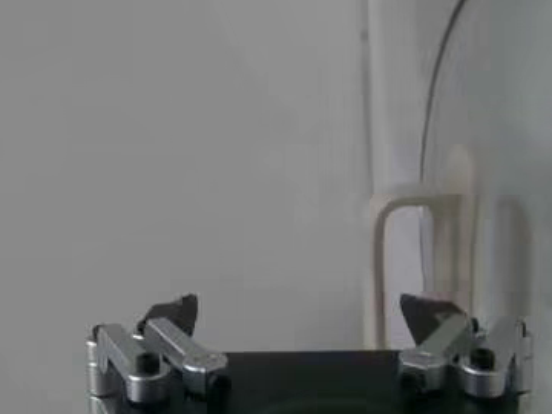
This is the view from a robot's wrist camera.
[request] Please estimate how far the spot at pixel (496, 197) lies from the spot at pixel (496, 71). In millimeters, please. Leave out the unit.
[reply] 64
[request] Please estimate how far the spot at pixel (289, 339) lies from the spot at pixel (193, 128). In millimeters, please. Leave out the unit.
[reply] 289
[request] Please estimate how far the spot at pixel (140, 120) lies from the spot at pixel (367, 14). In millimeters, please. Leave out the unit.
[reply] 287
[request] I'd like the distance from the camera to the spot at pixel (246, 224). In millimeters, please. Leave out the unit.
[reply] 613
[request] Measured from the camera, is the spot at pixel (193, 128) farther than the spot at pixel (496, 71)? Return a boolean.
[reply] true
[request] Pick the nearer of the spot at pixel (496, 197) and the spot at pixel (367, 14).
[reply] spot at pixel (496, 197)
